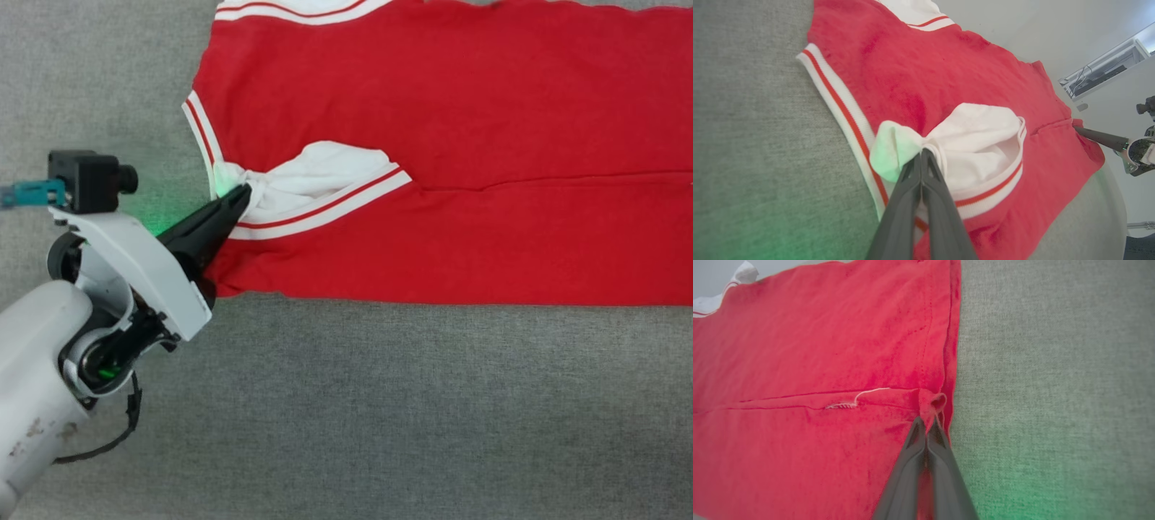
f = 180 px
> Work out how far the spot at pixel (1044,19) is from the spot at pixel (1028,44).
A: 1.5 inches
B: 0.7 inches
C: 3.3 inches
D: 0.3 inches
C
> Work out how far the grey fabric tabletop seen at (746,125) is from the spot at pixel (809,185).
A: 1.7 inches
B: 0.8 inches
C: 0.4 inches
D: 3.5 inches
A
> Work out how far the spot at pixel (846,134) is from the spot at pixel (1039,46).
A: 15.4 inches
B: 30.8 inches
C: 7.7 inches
B
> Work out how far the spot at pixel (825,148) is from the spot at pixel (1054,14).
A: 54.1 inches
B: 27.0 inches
B
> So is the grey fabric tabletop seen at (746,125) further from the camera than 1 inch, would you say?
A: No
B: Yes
B
